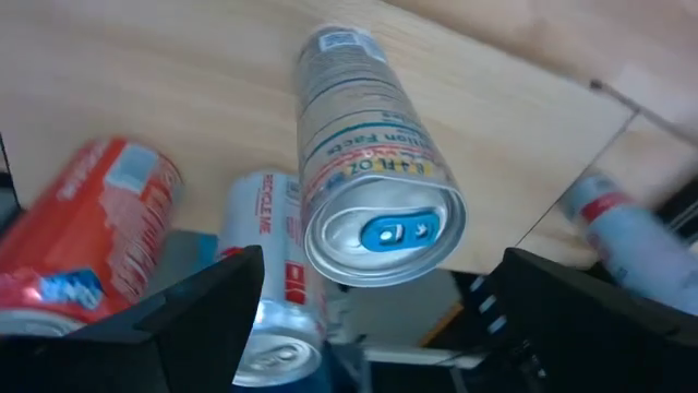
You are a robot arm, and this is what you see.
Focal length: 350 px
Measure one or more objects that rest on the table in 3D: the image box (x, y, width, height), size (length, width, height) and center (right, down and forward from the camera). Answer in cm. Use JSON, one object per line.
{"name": "silver soda can", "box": [296, 26, 171, 261], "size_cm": [5.1, 4.9, 13.6], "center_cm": [0.2, -3.3, 16.1]}

